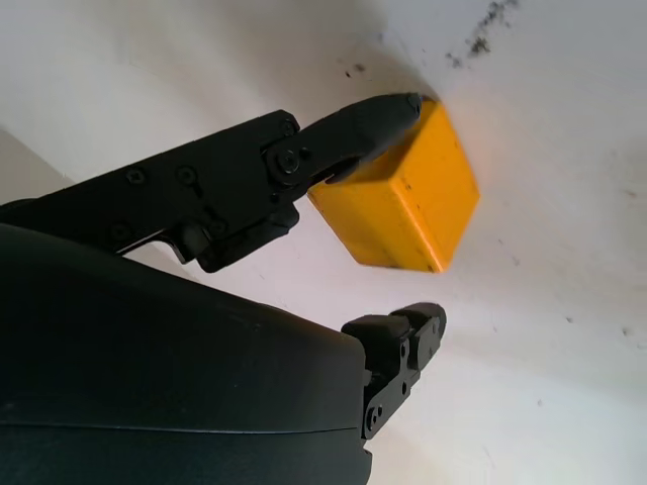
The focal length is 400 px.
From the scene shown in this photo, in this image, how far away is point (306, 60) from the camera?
163 mm

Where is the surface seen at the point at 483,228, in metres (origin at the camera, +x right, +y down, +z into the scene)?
(0.066, -0.007, 0.173)

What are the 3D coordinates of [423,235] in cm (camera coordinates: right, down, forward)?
(3.1, -0.3, 13.5)

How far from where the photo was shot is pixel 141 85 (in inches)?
10.13

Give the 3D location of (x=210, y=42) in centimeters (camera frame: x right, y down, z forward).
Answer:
(-5.8, -9.7, 19.0)

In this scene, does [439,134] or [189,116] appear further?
[189,116]

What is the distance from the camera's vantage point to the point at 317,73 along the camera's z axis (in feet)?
0.541

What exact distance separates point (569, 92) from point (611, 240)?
60 millimetres

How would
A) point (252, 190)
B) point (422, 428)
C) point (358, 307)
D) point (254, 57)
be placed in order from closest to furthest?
point (252, 190) → point (254, 57) → point (358, 307) → point (422, 428)

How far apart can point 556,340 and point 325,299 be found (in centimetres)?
18.7

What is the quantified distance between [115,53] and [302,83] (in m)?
0.150

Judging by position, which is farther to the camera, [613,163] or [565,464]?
[565,464]

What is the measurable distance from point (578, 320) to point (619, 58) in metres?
0.123

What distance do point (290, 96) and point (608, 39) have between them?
12.3 centimetres

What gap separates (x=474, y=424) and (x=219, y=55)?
361 mm

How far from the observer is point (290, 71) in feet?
0.567

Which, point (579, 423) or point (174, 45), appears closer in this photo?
point (174, 45)

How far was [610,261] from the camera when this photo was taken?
0.149 m

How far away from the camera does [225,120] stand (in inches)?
8.96

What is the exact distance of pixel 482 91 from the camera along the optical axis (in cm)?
12.8

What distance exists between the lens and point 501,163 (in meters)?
0.144

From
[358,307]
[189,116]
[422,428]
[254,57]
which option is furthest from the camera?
[422,428]

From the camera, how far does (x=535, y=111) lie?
123mm
